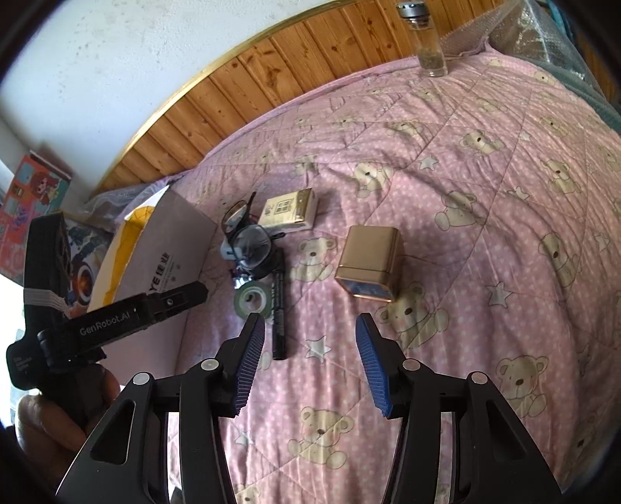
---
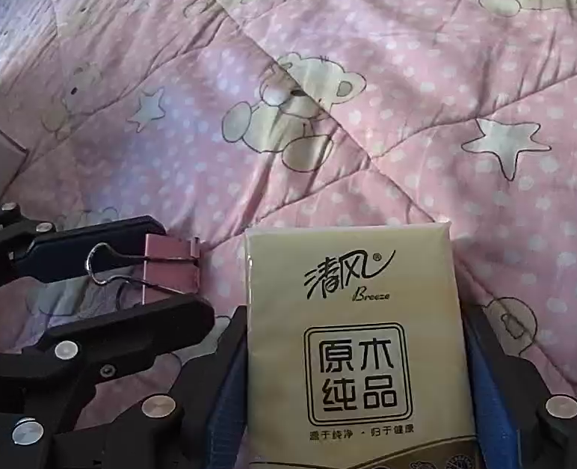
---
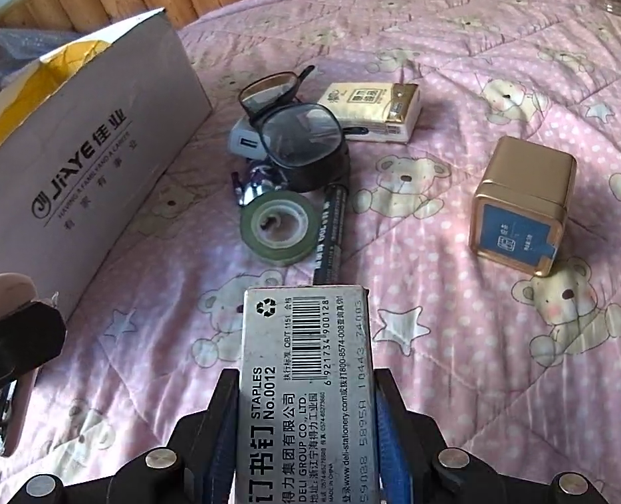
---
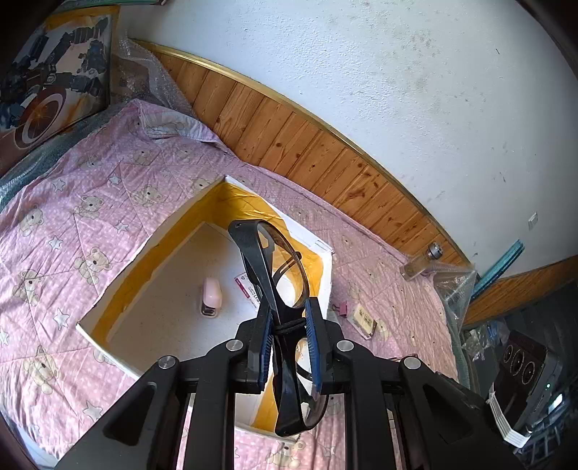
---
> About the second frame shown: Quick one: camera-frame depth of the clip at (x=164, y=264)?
6.3 inches
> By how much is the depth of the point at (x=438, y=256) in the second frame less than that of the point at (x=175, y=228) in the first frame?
8.6 inches
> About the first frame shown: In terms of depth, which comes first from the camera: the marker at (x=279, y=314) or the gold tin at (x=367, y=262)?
the gold tin
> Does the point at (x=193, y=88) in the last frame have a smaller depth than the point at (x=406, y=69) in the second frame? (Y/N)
N
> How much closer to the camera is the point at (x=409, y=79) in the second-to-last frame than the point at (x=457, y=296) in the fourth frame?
23.8 inches
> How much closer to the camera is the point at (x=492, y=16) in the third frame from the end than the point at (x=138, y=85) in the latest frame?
8.9 inches
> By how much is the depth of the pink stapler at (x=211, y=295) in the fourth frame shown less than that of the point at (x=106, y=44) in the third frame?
2.2 inches
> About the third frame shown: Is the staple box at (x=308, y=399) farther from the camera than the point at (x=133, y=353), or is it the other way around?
the point at (x=133, y=353)
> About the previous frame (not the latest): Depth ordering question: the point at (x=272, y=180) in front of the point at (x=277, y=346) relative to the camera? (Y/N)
N
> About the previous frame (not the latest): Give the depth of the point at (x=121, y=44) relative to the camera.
10.4 inches
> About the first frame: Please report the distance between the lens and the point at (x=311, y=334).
8.9 inches
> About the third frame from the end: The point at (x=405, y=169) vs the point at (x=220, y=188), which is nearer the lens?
the point at (x=405, y=169)
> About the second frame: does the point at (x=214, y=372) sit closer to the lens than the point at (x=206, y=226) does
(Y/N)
Y
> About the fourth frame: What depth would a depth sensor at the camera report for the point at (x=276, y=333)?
4.3 inches
